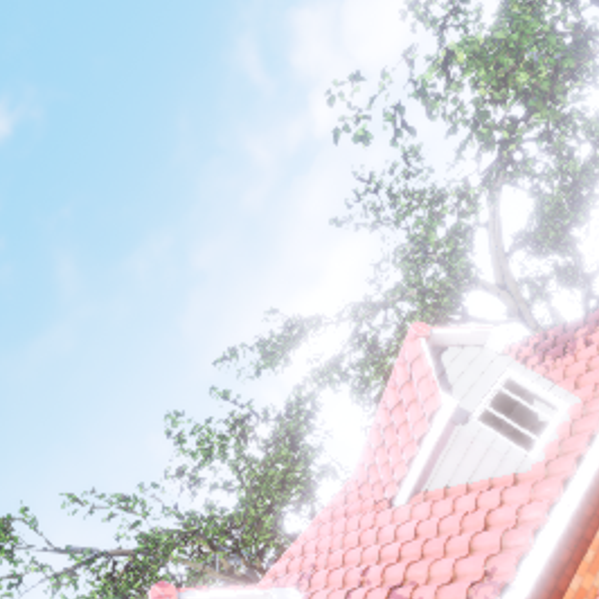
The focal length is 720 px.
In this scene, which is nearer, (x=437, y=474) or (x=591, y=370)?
(x=437, y=474)

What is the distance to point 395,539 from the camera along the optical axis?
1174 cm

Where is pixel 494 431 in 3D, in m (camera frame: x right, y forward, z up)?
(2.97, 11.21, -2.05)

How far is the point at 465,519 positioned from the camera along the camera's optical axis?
1067 centimetres

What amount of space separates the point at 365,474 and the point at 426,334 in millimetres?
3890

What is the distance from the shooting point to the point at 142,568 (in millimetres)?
24463

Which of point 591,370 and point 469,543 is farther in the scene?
point 591,370

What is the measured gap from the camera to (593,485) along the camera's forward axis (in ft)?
35.4

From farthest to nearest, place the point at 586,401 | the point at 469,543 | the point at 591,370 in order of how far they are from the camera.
the point at 591,370
the point at 586,401
the point at 469,543

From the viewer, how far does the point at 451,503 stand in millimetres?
11384

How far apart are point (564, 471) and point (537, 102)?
5.42 m

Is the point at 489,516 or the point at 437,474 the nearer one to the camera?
the point at 489,516

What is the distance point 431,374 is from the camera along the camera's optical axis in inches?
447

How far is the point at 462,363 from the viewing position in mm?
12110

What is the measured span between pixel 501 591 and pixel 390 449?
4.23 m

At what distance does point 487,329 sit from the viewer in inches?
484

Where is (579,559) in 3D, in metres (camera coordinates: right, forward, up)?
(3.76, 9.85, -3.53)

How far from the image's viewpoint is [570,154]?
1614 cm

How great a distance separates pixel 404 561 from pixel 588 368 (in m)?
4.84

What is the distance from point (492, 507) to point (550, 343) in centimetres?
550

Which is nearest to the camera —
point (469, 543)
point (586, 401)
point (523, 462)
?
point (469, 543)

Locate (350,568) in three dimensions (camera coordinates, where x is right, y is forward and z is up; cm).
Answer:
(80, 1163, -439)

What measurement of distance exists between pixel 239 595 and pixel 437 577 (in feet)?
9.87
